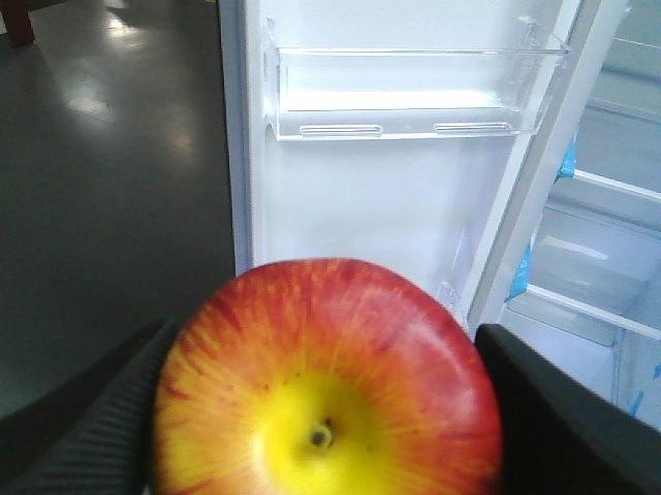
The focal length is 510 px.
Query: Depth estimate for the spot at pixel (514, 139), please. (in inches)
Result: 22.5
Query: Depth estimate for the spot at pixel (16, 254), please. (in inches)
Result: 68.6
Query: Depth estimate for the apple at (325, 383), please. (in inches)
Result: 3.6
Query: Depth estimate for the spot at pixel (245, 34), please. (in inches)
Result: 18.0
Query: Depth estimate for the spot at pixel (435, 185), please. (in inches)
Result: 25.0
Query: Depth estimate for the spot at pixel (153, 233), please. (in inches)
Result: 69.7
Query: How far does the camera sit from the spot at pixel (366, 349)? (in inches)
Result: 3.6
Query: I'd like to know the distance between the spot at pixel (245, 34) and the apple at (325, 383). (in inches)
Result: 16.8
